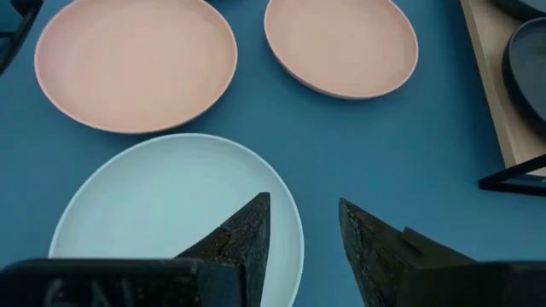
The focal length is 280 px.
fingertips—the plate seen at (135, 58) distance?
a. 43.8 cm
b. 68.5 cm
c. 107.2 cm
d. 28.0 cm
d
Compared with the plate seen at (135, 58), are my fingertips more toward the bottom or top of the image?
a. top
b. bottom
b
